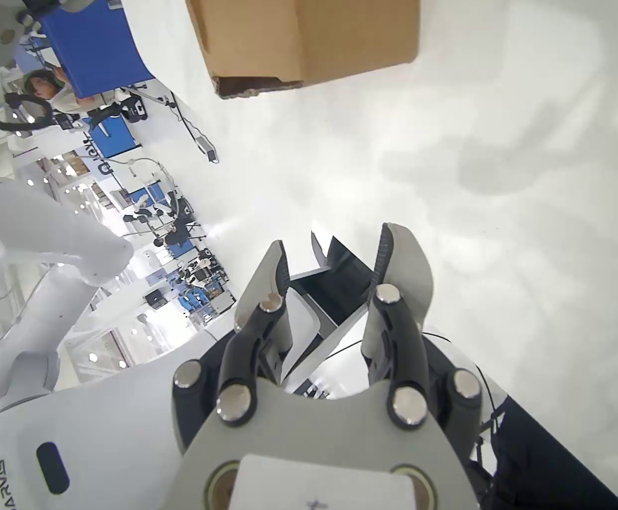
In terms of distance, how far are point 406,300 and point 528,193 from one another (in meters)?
0.098

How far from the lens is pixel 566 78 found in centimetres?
8.1

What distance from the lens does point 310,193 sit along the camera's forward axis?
0.258 m

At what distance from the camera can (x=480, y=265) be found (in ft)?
0.526

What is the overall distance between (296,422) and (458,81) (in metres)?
0.157

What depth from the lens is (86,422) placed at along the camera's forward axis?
32.0 centimetres

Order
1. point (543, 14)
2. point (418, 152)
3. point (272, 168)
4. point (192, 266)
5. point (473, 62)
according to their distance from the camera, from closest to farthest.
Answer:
1. point (543, 14)
2. point (473, 62)
3. point (418, 152)
4. point (272, 168)
5. point (192, 266)

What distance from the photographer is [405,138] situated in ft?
0.484

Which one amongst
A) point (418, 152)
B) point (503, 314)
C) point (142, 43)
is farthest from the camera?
point (142, 43)

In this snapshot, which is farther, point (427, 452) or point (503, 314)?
point (503, 314)

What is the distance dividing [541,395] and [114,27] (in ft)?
4.490

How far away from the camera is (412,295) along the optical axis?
8.5 cm

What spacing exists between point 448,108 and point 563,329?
15.4cm

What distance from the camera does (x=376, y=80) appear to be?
0.138 metres

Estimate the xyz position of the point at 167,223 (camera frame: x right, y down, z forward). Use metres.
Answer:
(-2.277, -0.521, 3.828)

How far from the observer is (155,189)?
3.707m

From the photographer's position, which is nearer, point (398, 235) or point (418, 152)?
point (398, 235)

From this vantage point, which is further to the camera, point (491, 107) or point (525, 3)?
point (491, 107)

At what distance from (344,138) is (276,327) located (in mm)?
158

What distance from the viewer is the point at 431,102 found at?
0.124 meters

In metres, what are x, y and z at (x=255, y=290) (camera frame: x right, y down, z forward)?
(-0.022, 0.014, 0.100)

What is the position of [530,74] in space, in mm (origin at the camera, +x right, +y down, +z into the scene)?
(95, -77, 89)

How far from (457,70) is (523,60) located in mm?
28
